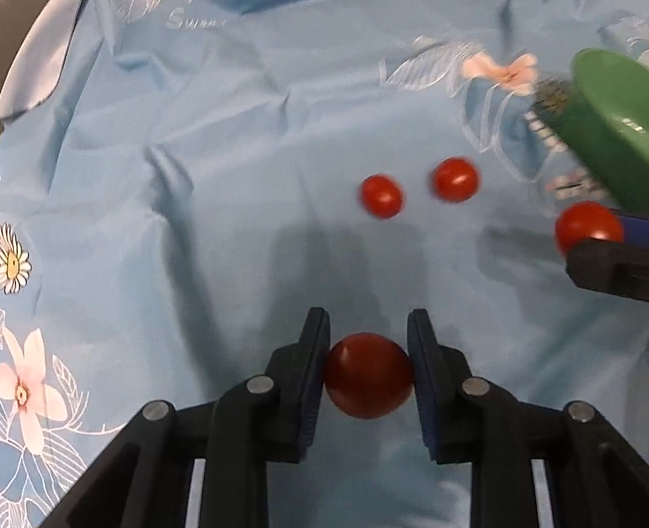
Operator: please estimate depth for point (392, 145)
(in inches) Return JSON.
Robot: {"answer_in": 9.9}
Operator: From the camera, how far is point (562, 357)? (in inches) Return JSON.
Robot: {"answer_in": 6.0}
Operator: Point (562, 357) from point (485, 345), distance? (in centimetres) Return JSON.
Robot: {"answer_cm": 4.5}
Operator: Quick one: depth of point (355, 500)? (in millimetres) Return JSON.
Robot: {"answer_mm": 143}
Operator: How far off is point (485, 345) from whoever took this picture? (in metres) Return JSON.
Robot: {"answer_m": 0.180}
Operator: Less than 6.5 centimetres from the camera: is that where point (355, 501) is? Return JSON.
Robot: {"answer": false}
